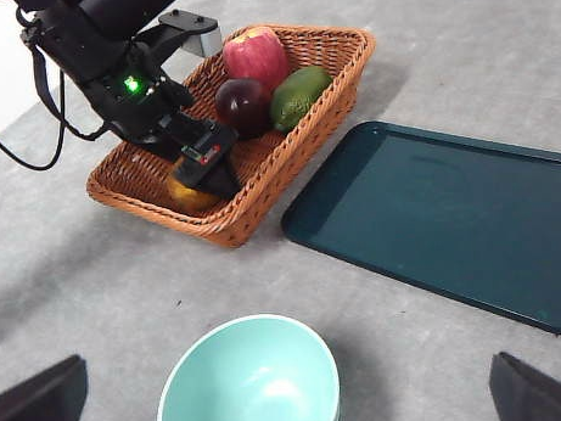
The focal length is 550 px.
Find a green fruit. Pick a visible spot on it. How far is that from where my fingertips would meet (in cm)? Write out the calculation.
Where the fingertips would meet: at (292, 371), depth ~ 12.3 cm
Green fruit: at (304, 85), depth ~ 53.9 cm
Ahead = object depth - fingertip depth = 53.9 - 12.3 = 41.6 cm
Right of the fingertips ~ 1.5 cm
Down from the fingertips ~ -18.1 cm
Distance = sqrt(ahead**2 + right**2 + down**2) = sqrt(41.6**2 + 1.5**2 + (-18.1)**2) = 45.4 cm
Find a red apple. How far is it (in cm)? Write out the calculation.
Position in the image: (256, 55)
Opposite edges: (229, 76), (282, 49)
Span in pixels = sqrt((282 - 229)**2 + (76 - 49)**2) = 59 px
True span ~ 6.5 cm
Depth = focal length * true span / span in pixels = 550 * 6.5 / 59 = 60.6 cm
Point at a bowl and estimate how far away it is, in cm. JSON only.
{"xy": [247, 416], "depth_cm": 38.4}
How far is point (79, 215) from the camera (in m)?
0.61
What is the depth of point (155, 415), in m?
0.42
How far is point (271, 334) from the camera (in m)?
0.39
